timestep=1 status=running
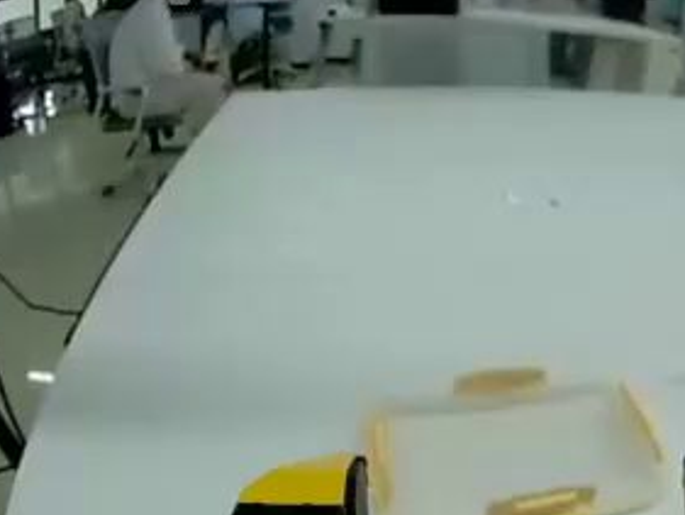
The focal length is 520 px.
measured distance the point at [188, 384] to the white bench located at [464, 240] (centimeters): 30.5
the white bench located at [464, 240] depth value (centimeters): 51.8
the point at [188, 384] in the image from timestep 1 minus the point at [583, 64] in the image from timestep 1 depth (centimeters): -237.2
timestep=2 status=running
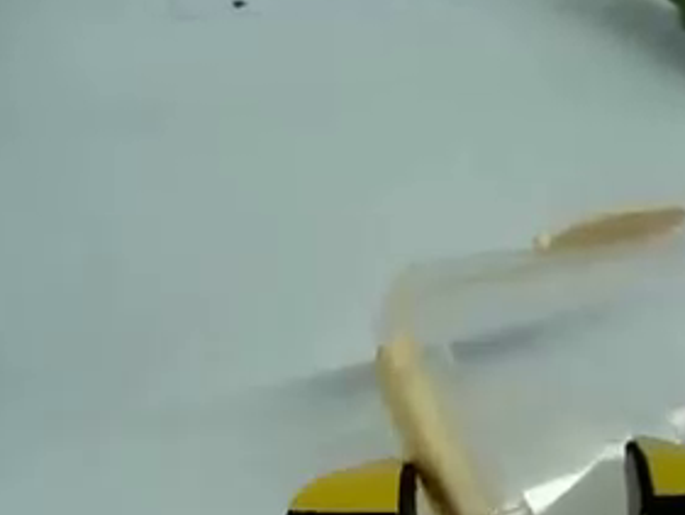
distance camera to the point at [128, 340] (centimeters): 19.1
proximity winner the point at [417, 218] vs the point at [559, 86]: point at [417, 218]
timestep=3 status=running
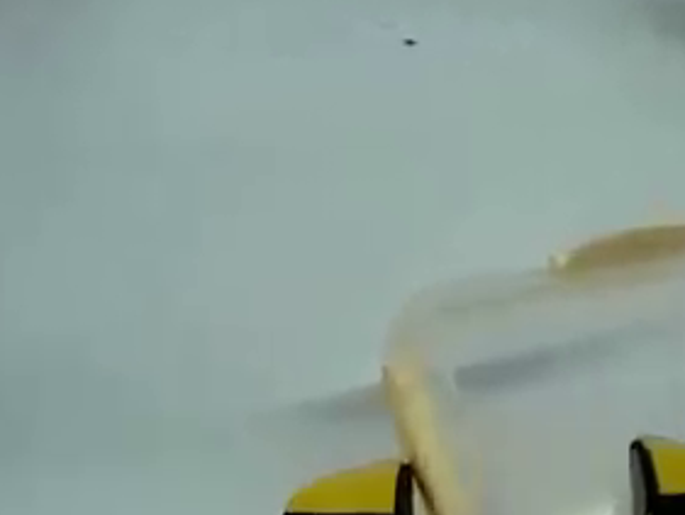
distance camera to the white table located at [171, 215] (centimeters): 26.5
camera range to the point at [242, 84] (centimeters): 35.0
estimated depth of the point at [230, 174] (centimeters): 28.7
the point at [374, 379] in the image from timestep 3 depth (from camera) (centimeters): 20.7
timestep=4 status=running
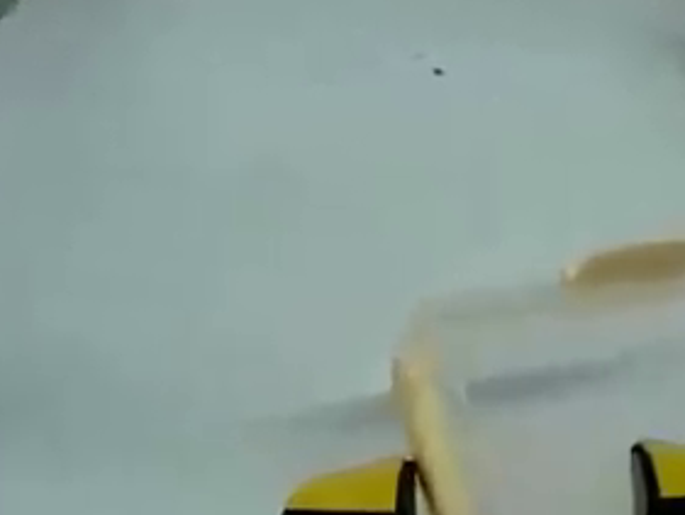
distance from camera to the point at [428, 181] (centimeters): 30.7
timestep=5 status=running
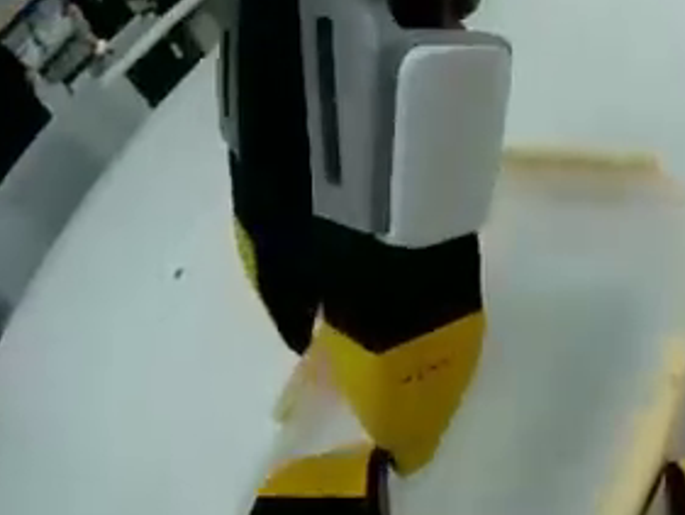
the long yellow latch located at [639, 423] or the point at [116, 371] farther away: point at [116, 371]
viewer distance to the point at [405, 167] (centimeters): 7.1
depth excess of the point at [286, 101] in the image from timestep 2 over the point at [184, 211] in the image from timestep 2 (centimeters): 6.3
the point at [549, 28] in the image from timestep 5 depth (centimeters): 34.3
